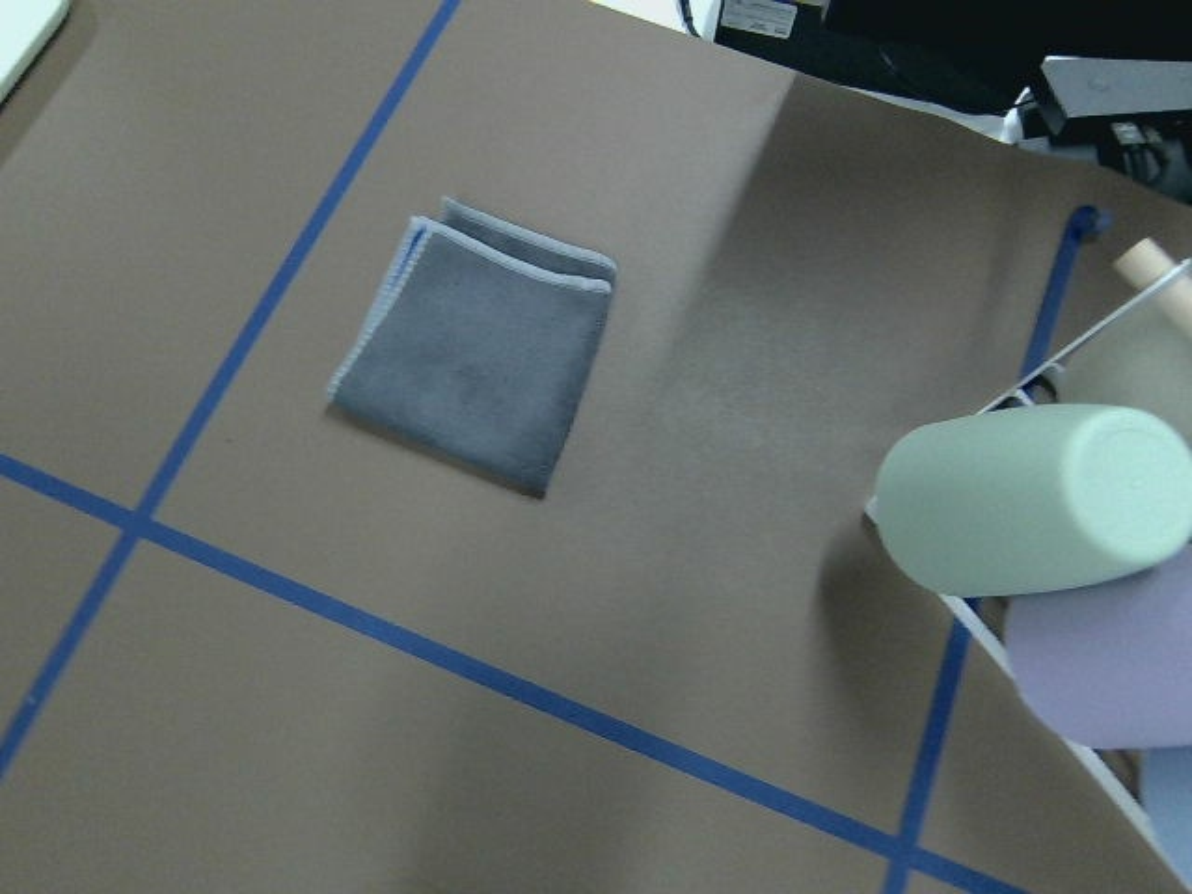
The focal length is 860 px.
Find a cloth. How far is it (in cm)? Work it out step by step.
Location: (475, 343)
Edges: (431, 453), (525, 230)
Size in pixels = √((525 − 431)² + (453 − 230)²) = 242 px
Actual size ≈ 13.5 cm
Distance = focal length × actual size ÷ size in pixels = 860 × 13.5 ÷ 242 = 48.0 cm
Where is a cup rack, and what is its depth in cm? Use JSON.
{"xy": [1036, 686], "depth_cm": 34.8}
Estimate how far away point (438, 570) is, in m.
0.430
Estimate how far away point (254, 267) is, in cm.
48.1
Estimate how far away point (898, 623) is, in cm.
42.5
